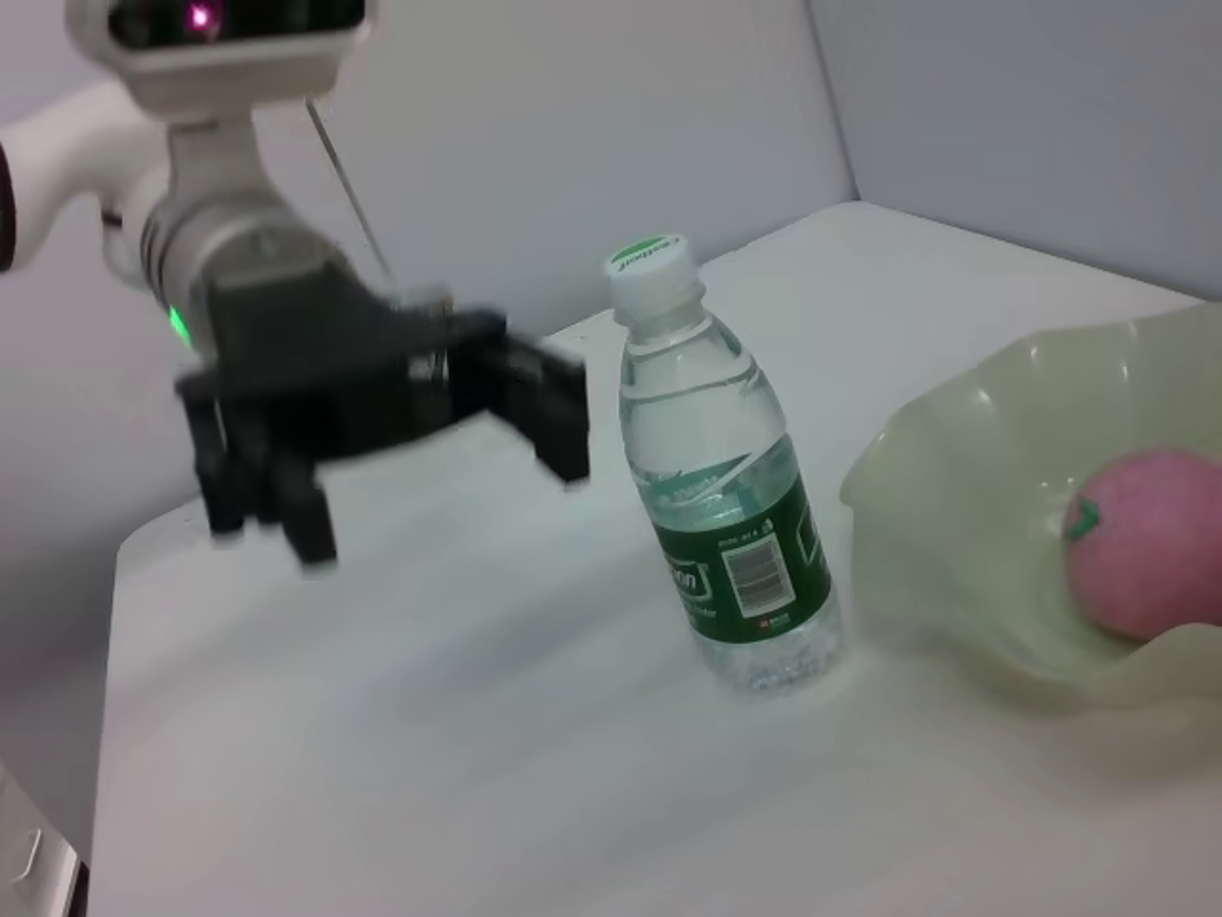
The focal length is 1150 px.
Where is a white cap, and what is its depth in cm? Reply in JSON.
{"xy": [652, 276], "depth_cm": 37.9}
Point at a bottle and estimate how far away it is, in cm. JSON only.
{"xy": [701, 419], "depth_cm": 39.9}
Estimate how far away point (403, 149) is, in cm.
79.7
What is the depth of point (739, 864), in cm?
38.6
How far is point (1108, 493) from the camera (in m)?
0.40
